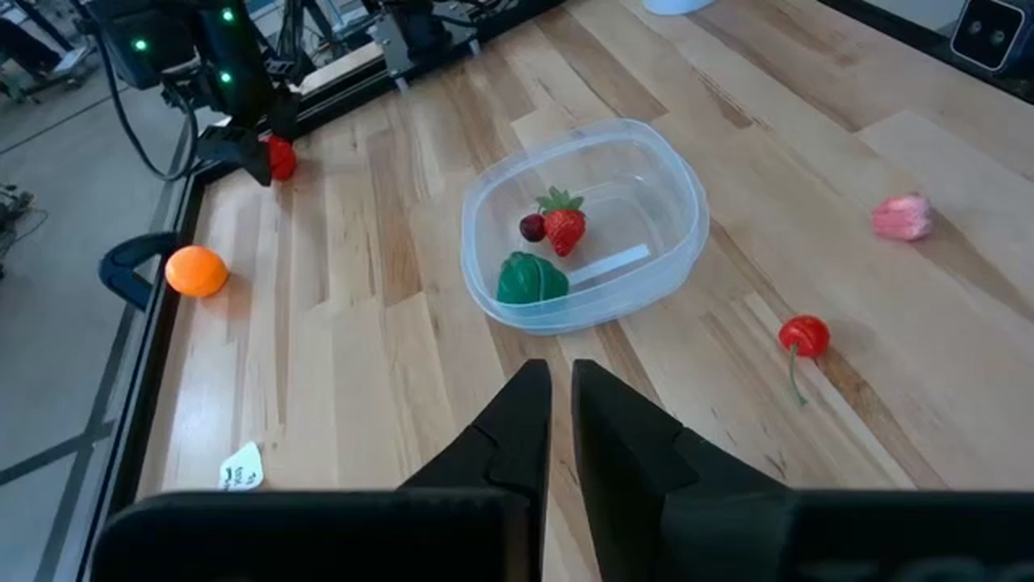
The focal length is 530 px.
[request] Looking at the orange ball @ x=196, y=269, how wide is it, in millimetres? No need to be exact.
[reply] Around 54 mm across.
[request] Please estimate how far the orange ball @ x=196, y=269 lies from the strawberry @ x=558, y=207. In millimetres, please. No need to be exact.
[reply] About 371 mm apart.
[request] Can you tell how far the red tomato @ x=805, y=332 is from the camera, in millimetres? No need to be exact.
[reply] Maybe 291 mm.
